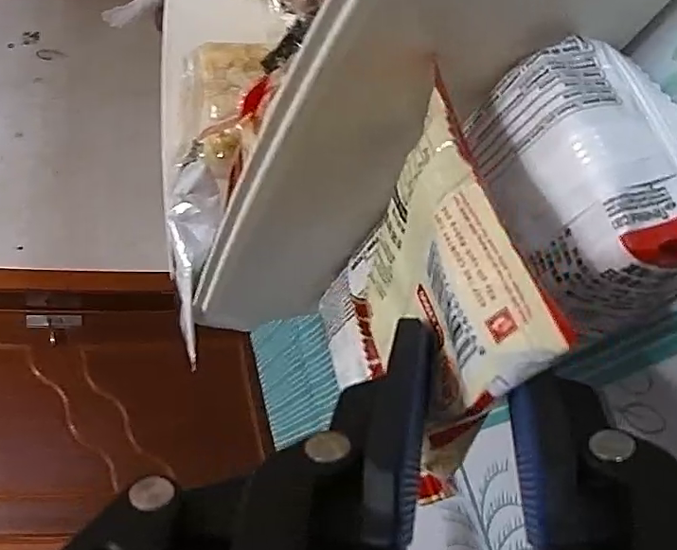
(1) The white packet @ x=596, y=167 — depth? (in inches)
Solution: Relative to the camera, the white packet @ x=596, y=167 sits at a depth of 4.1in.
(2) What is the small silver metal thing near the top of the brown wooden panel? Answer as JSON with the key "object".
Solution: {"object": "metal latch"}
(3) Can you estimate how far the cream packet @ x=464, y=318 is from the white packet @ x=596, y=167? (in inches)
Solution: Between the white packet @ x=596, y=167 and the cream packet @ x=464, y=318, the distance is 1.6in.
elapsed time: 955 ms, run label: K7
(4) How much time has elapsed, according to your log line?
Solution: 955 ms
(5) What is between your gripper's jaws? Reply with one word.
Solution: Packet
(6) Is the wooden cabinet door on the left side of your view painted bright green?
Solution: No, the wooden door on the left is reddish-brown.
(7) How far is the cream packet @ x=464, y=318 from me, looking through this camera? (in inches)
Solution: The camera is separated from the cream packet @ x=464, y=318 by 4.3in.
